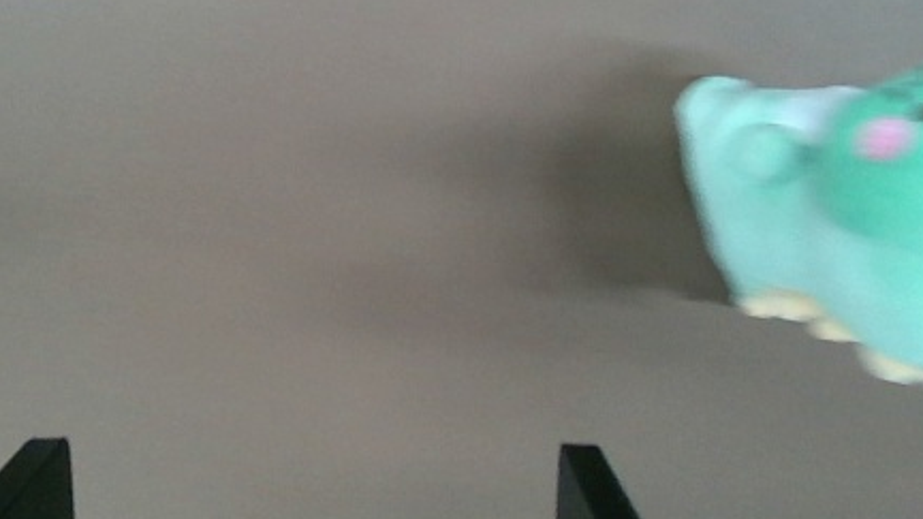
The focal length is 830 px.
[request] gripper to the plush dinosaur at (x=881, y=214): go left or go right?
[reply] right
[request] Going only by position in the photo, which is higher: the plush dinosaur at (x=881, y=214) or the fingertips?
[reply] the plush dinosaur at (x=881, y=214)
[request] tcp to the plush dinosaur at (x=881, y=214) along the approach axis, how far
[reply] 141 mm
